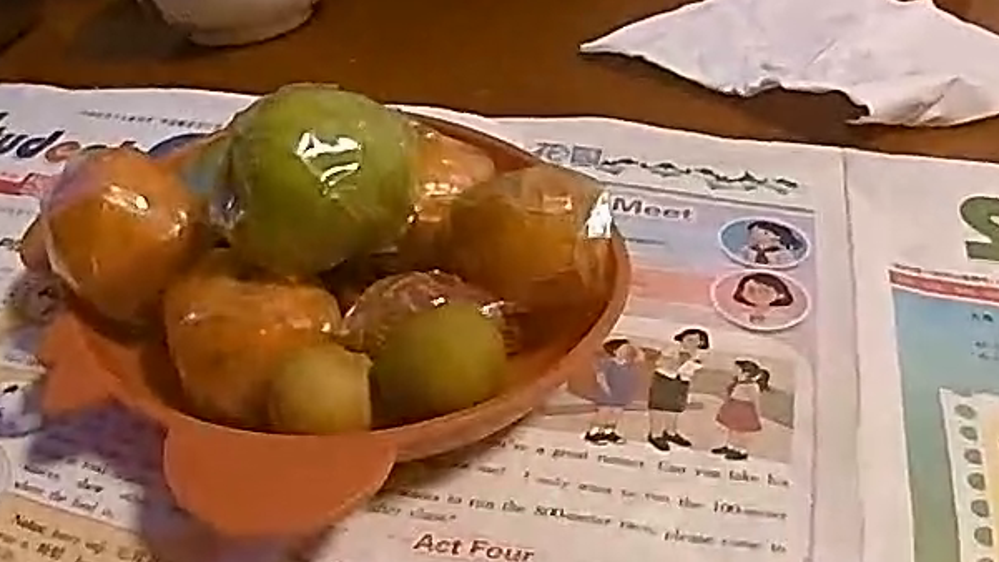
Operator: Test: the green fruit at <316, 158> width greater than 30 millimetres? (Y/N)
Robot: Y
Operator: The orange bowl at <243, 481> is how far from the camera, in mm?
Robot: 194 millimetres
Operator: what depth is the green fruit at <316, 158> at
In mm, please.
Robot: 217 millimetres
